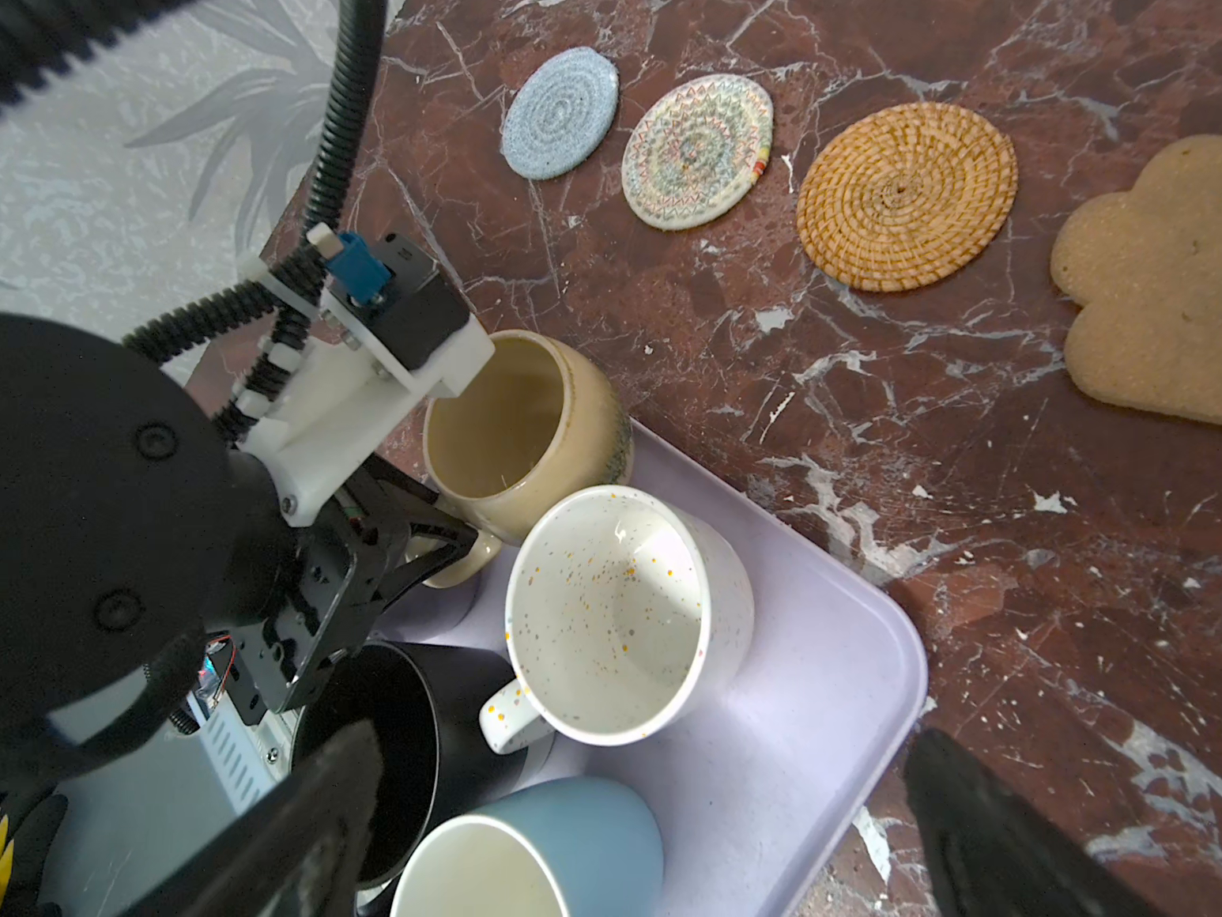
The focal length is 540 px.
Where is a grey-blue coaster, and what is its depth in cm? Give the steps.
Position in the image: (560, 115)
Opposite edges: (519, 174), (602, 56)
Apparent size = sqrt((602 - 519)**2 + (174 - 56)**2) = 144 px
Physical size ~ 10.6 cm
Depth = focal length * physical size / apparent size = 540 * 10.6 / 144 = 39.8 cm
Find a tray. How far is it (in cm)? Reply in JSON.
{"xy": [756, 780], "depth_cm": 25.3}
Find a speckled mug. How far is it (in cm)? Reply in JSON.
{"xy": [629, 592], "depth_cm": 29.6}
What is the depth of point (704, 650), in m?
0.183
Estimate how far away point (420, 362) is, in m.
0.188
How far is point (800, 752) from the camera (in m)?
0.248
